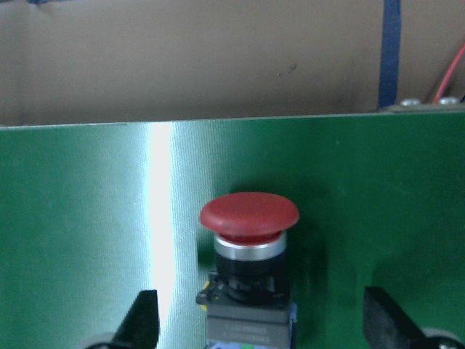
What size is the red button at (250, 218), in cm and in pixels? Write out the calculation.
Actual span ≈ 3.9 cm
Edge pixels: (200, 218), (298, 218)
Span in the image = 298 - 200 = 98 px
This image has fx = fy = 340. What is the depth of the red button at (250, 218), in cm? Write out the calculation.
Depth = focal length · actual span / span in the image = 340 · 3.9 / 98 = 13.5 cm
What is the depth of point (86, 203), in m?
0.172
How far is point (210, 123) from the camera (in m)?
0.151
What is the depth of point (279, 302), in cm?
13.3
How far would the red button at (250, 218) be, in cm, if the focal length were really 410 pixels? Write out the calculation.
Depth = focal length · actual span / span in the image = 410 · 3.9 / 98 = 16.3 cm
